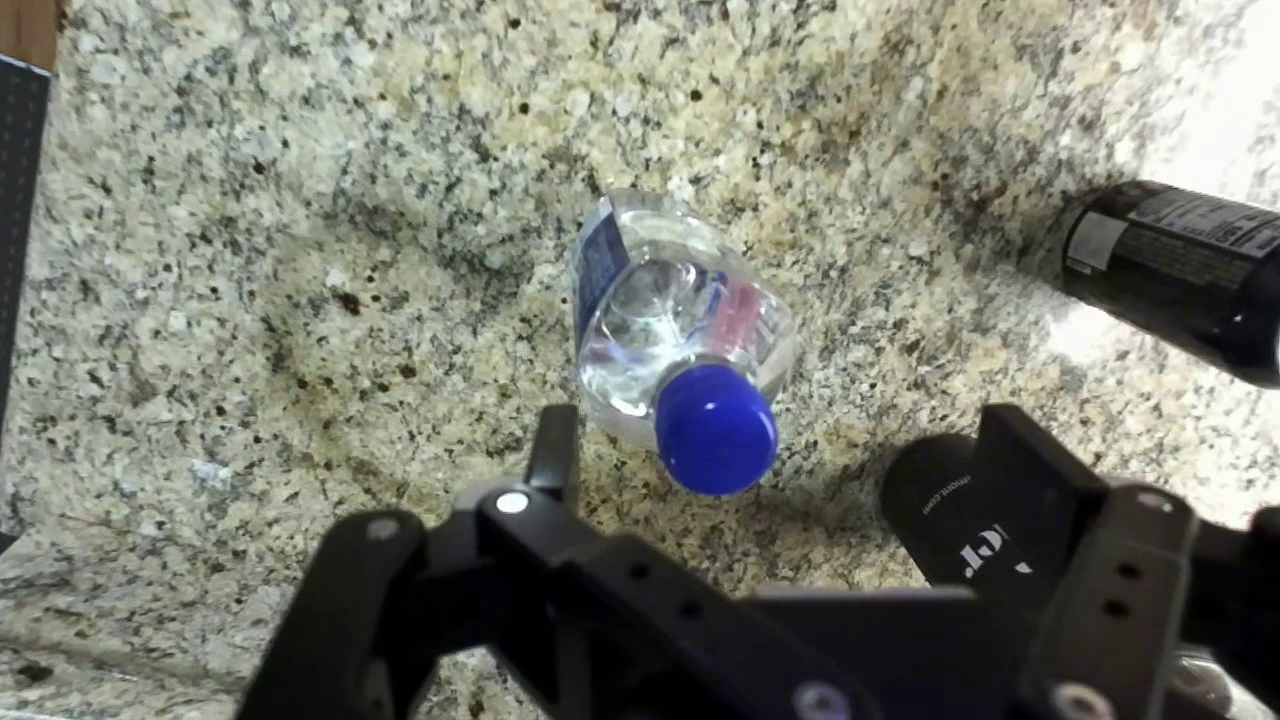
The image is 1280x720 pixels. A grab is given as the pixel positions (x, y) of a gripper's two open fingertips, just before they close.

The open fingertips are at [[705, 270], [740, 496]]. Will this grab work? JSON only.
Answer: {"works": true}

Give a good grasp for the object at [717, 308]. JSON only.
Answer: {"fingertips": [[567, 387], [830, 373]]}

